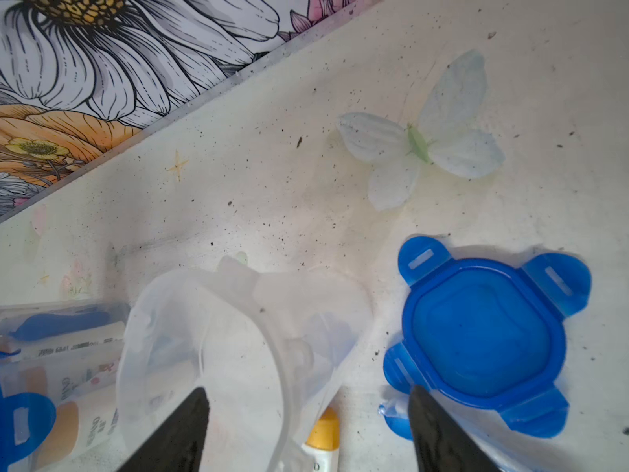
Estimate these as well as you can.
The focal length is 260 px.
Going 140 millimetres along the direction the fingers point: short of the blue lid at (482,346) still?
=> no
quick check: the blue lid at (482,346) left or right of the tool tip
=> right
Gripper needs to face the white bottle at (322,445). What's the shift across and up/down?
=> right: 11 millimetres, down: 122 millimetres
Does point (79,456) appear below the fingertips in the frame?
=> yes
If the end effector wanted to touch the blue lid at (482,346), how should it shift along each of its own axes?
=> right: 113 millimetres, down: 43 millimetres, forward: 65 millimetres
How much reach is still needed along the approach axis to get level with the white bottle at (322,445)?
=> 52 millimetres
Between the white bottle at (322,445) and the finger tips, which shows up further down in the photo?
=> the white bottle at (322,445)
